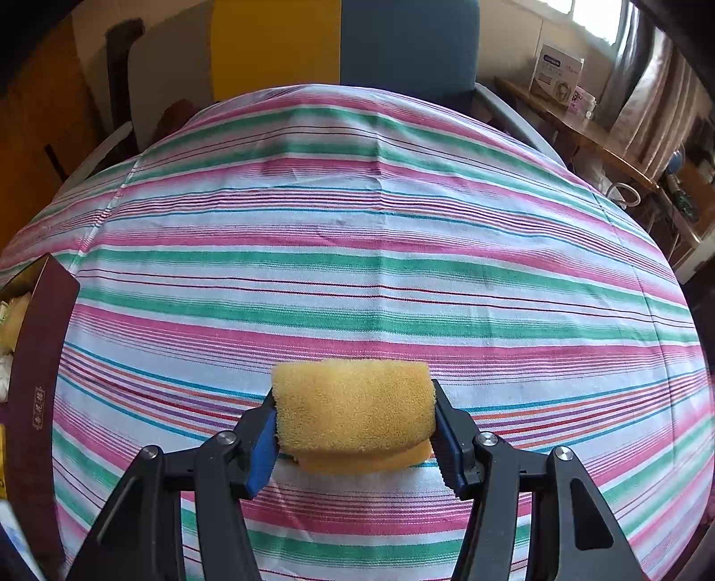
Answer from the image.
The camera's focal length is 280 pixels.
Find the difference in distance from the camera, pixel column 495, row 427 versus pixel column 409, row 545. (Unit: centimetres) 3.2 cm
Give me the direct distance from pixel column 155, row 155 to pixel column 495, row 427. (Unit: centimetres) 47.3 cm
Could you work out the distance between pixel column 577, row 338 and pixel column 518, row 307? (Unit: centimetres) 6.1 cm
What's the z-distance of pixel column 132, row 235 from the camera? (Unit: centimetres) 20.1 cm
